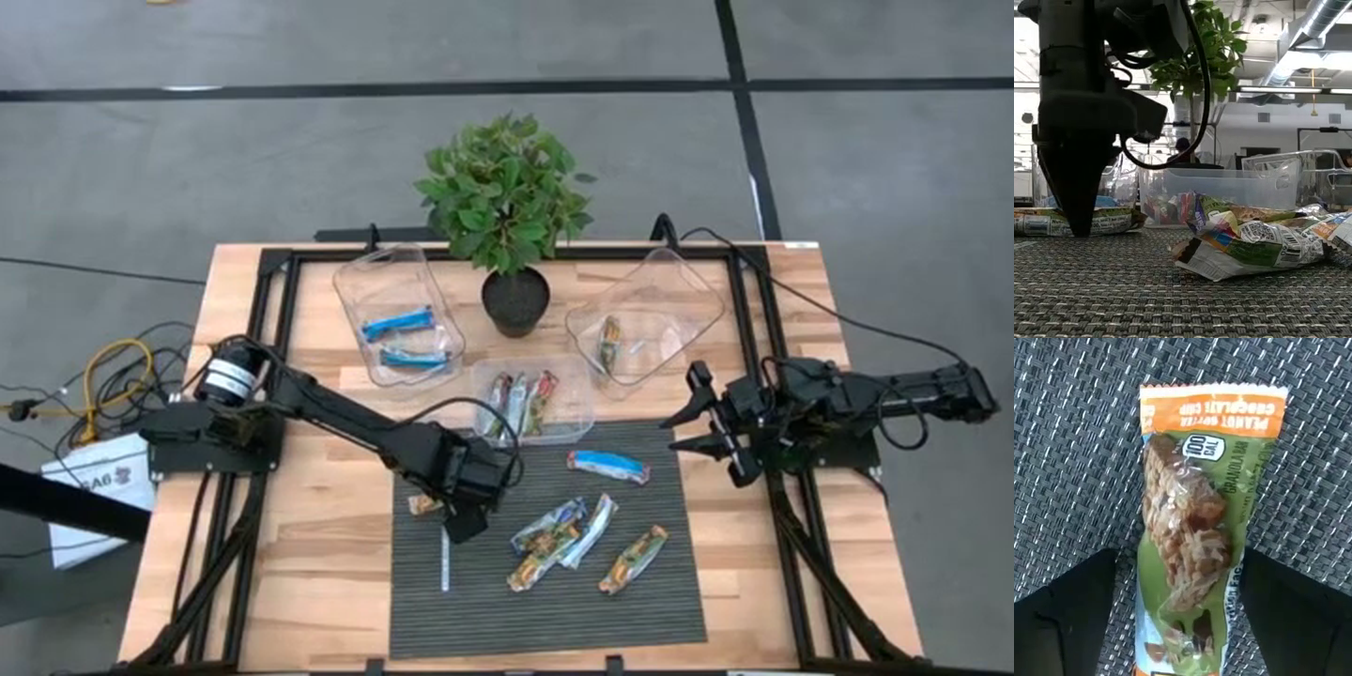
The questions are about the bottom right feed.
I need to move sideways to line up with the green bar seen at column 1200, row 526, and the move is 0.4 cm right.
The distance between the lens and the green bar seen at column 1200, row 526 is 8.6 cm.
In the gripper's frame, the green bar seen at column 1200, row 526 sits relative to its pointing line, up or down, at 2.2 cm up.
